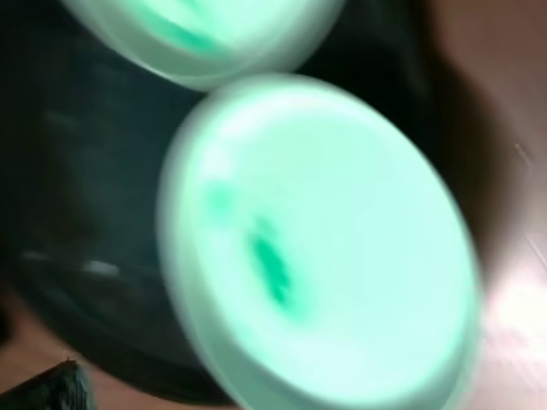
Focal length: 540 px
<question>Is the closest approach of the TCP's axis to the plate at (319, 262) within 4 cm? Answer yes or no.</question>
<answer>no</answer>
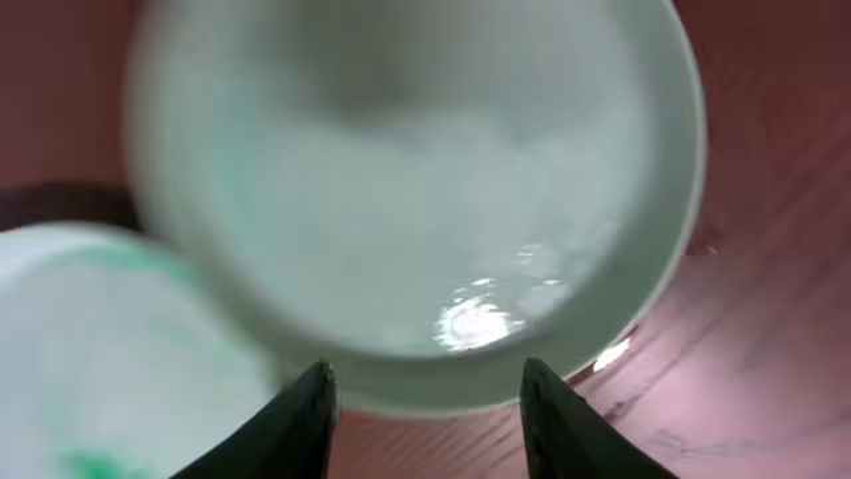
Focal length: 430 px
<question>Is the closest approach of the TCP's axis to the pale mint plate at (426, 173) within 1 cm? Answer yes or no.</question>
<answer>no</answer>
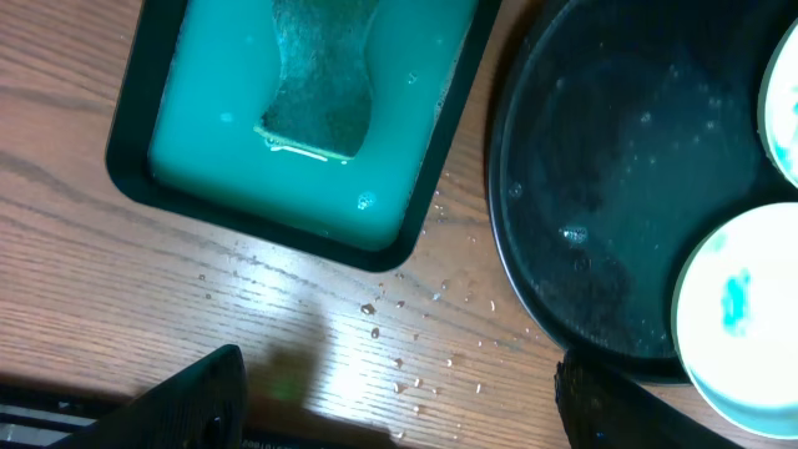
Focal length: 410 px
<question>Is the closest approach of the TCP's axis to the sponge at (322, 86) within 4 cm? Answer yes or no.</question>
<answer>no</answer>
